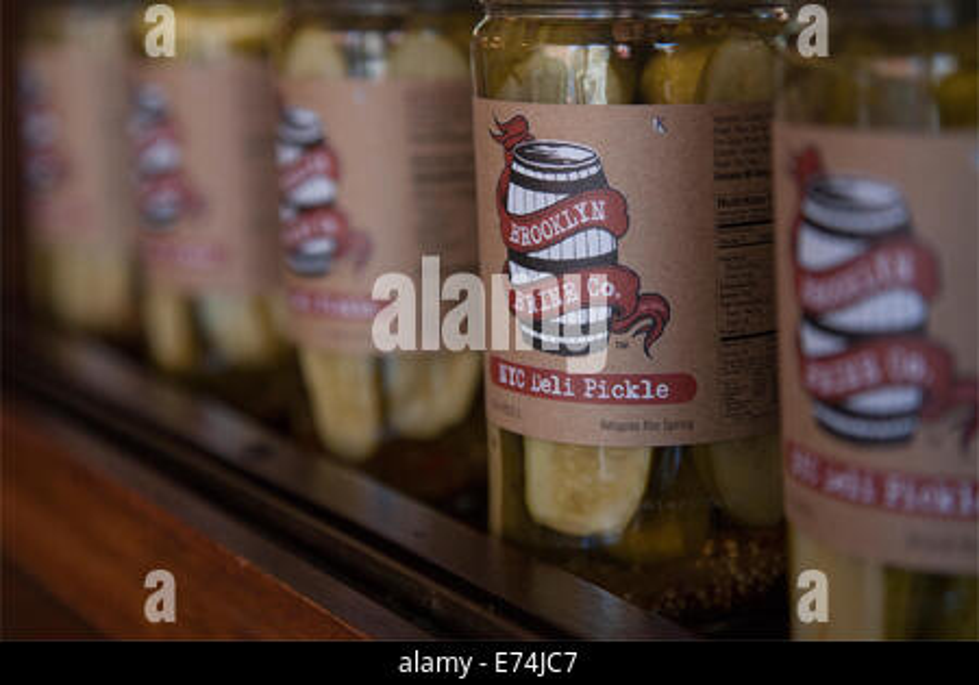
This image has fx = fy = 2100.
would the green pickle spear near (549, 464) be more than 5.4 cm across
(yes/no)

no

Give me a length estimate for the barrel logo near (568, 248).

6.4 cm

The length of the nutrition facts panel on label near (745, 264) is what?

8.0 cm

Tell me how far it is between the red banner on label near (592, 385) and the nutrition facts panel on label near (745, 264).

5.1 cm

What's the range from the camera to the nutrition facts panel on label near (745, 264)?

55.2 cm

